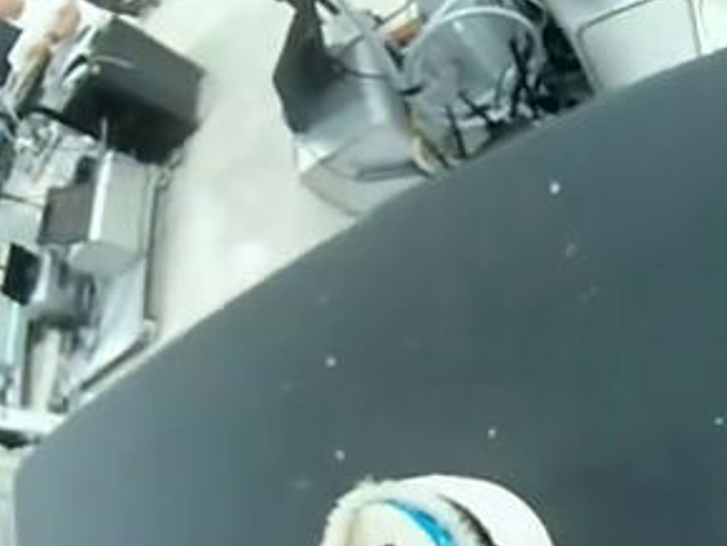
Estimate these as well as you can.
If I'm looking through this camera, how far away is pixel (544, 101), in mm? 958mm.
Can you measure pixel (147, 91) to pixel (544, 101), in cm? 153.8cm.
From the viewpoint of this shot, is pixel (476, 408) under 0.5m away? Yes.
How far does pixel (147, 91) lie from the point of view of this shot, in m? 1.867m.
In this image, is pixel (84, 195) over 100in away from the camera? No.
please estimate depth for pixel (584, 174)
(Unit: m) 0.200m.
